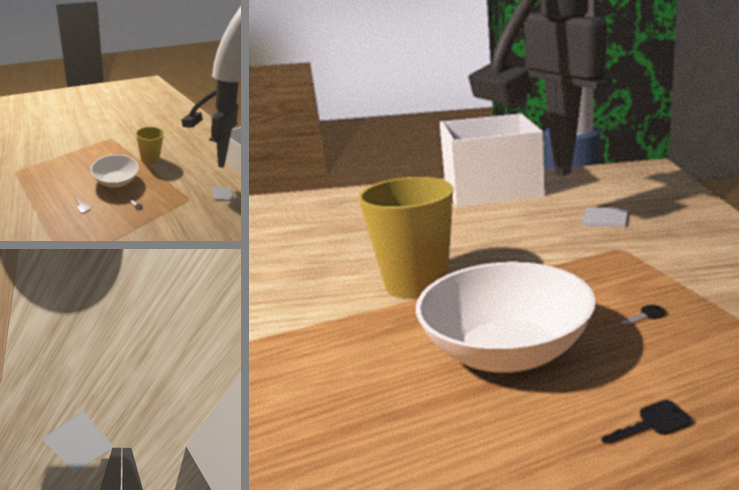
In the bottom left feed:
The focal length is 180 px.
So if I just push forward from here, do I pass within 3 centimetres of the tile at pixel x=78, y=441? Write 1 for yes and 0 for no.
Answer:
0
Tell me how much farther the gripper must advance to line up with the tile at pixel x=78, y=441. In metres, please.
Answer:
0.044 metres
